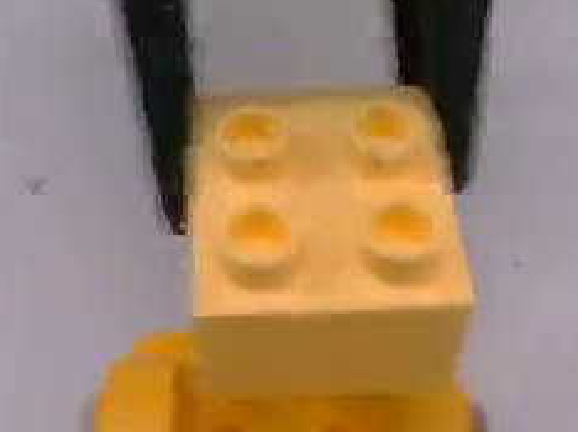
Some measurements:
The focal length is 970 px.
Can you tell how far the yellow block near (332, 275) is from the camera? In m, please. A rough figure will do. About 0.11 meters
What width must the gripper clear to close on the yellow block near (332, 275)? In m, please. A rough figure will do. About 0.03 meters
